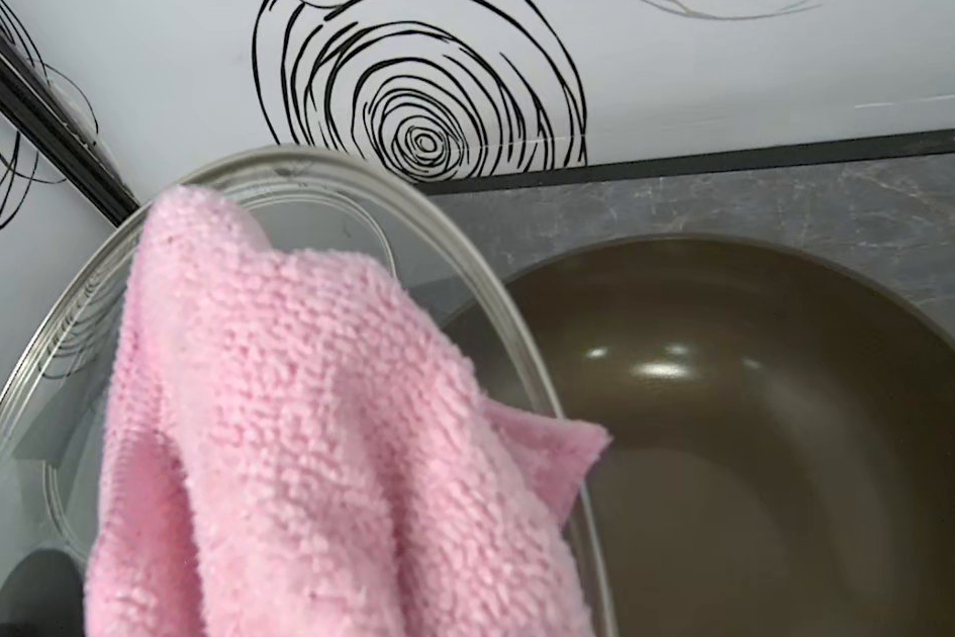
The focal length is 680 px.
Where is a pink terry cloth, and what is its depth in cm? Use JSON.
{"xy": [331, 576], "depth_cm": 7.9}
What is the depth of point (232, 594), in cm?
8.9
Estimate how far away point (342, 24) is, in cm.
56.9
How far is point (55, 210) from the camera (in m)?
0.80
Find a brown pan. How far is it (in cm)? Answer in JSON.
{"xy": [830, 522], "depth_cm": 33.5}
